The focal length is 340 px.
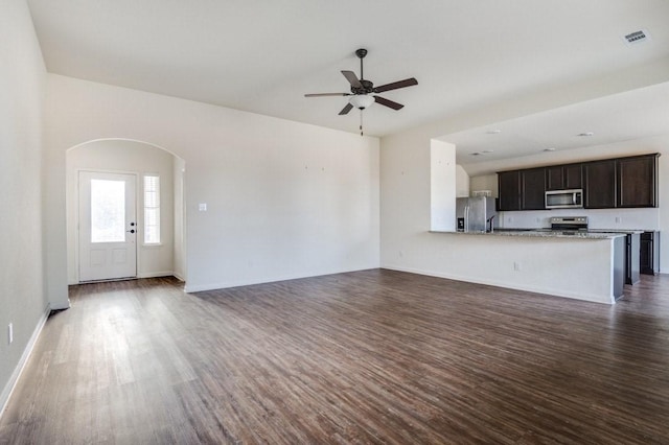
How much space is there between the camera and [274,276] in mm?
6340

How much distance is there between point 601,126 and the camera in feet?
18.9

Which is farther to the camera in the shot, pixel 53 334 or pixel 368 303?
pixel 368 303

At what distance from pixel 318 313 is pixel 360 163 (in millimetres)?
4270

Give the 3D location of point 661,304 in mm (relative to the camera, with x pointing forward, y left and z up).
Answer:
(4602, -4432, -1113)

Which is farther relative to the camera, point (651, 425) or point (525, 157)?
point (525, 157)

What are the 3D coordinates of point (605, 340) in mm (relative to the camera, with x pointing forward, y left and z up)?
(3299, -2638, -1144)

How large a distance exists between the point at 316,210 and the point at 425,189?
2.27 metres

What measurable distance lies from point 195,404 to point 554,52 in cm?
480

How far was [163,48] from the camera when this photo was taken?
3.71 meters

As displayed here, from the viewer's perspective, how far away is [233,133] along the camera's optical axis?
5.83 meters

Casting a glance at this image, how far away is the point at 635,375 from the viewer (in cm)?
257

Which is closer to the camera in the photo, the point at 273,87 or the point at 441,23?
the point at 441,23

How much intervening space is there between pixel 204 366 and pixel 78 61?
3.88 metres

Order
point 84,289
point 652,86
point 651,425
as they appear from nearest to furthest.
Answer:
point 651,425, point 652,86, point 84,289

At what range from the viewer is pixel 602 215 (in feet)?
24.8

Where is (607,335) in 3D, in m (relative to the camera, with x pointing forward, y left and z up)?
(3.41, -2.75, -1.14)

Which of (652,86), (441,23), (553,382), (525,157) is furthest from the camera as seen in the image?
(525,157)

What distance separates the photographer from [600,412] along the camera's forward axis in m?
2.09

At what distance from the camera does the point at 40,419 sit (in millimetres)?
2041

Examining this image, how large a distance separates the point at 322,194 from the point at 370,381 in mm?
4871

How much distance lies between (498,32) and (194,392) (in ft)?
13.6

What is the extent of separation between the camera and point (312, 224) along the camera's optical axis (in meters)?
6.85
